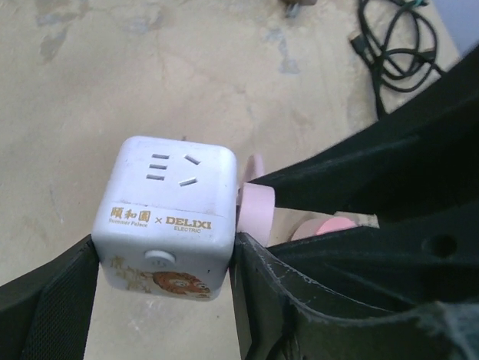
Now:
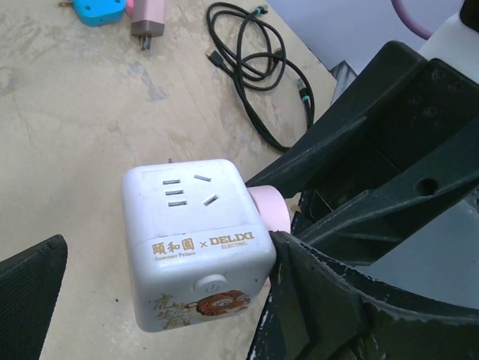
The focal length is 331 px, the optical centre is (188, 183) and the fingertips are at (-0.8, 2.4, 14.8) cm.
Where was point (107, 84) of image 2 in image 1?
[245, 44]
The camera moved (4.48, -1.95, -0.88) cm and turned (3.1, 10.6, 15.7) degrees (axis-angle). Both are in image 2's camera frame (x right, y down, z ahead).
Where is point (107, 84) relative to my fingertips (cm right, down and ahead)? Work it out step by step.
Match in image 1: (245, 44)
Lens distortion: small
Corrected for the turn = (245, 44) rotated by (-3.1, -10.6, -15.7) degrees = (147, 63)
Shift in x = 147 - 107 = 40 px
Pixels from centre = 147 - 188 = -41 px
Depth = (focal length × move right - pixels from centre × move ahead) / shift = (331 × 4.48 - (-41) × (-0.88)) / 40 = (1482.88 - 36.08) / 40 = 1446.8 / 40 = 36.2 cm
Right of the camera = (x - centre x) × depth / focal length = (107 - 188) × 36.2 / 331 = -8.9 cm
Down from the camera = (y - centre y) × depth / focal length = (84 - 183) × 36.2 / 331 = -10.8 cm
Offset = (right, down, depth) - fingertips = (-8.9, -10.8, 36.2) - (-0.8, 2.4, 14.8) = (-8.1, -13.2, 21.4) cm
Between the fingers? no
